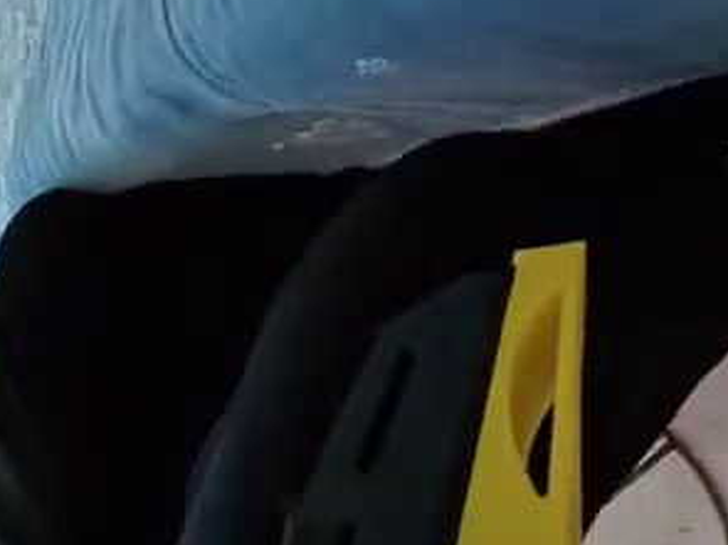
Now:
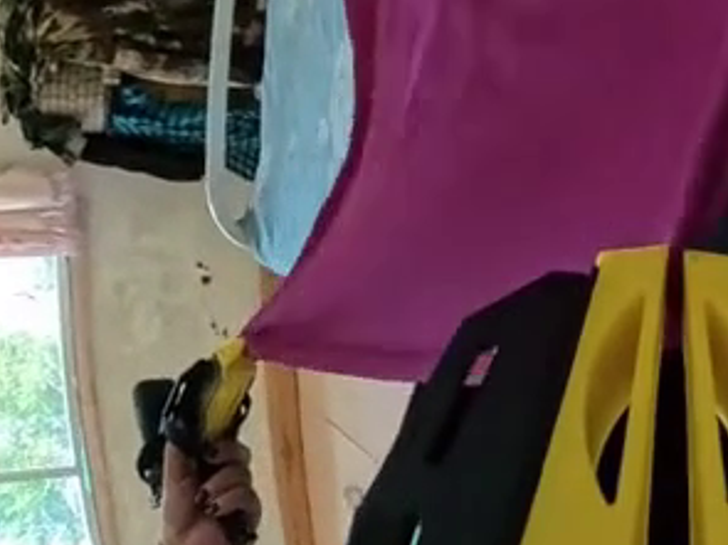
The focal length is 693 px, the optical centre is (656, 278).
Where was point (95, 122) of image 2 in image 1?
out of view
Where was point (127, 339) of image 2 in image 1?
out of view
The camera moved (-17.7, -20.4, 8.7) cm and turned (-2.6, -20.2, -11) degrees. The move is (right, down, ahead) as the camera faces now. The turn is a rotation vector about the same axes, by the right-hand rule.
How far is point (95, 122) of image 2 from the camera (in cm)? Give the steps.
Same point in image 1: out of view, so can't triangulate
Estimated depth ≈ 197.8 cm
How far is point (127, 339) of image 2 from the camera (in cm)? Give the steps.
Same point in image 1: out of view, so can't triangulate
Estimated depth ≈ 265.2 cm
